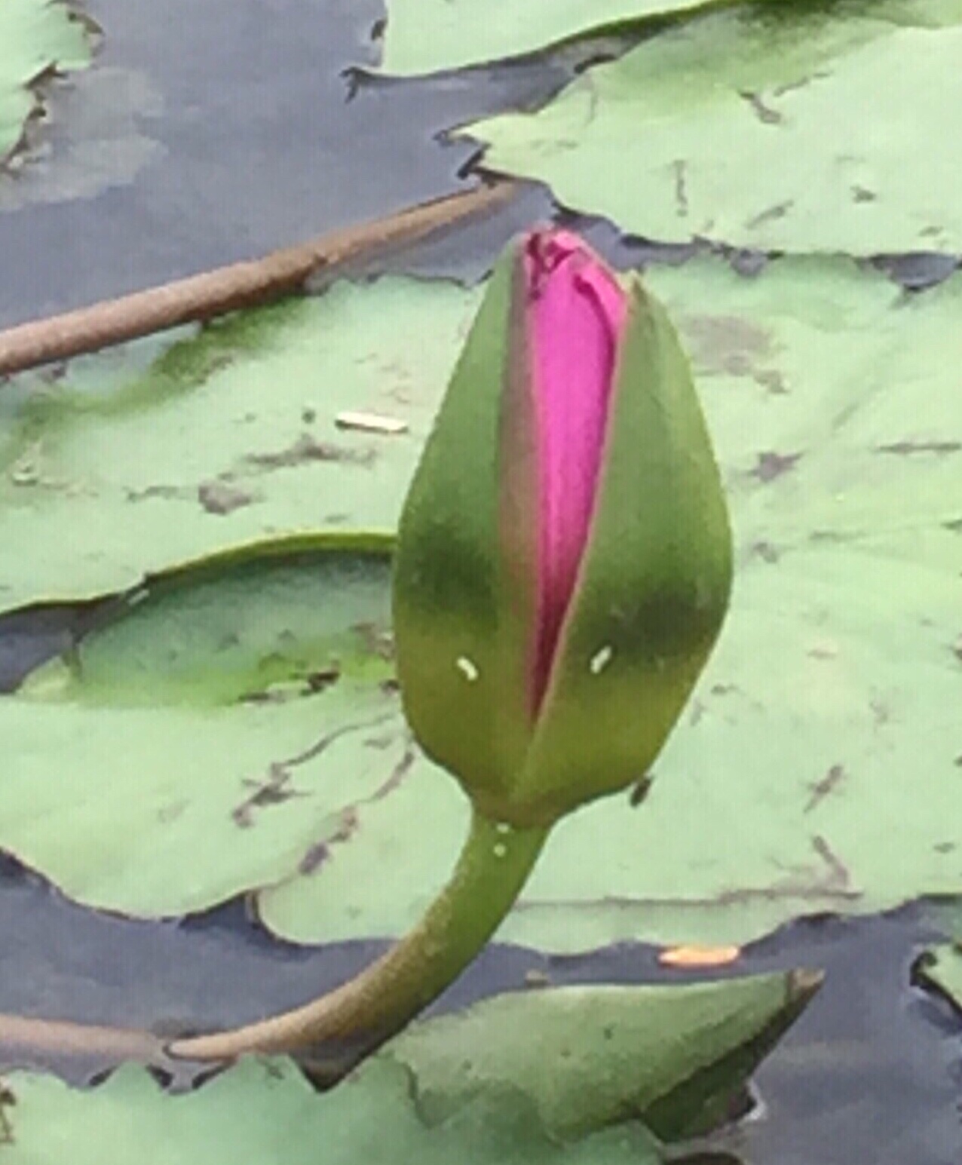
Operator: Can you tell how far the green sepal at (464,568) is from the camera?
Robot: 455 millimeters.
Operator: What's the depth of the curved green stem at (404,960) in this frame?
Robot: 513 millimeters.
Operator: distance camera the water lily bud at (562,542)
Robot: 449 millimeters.
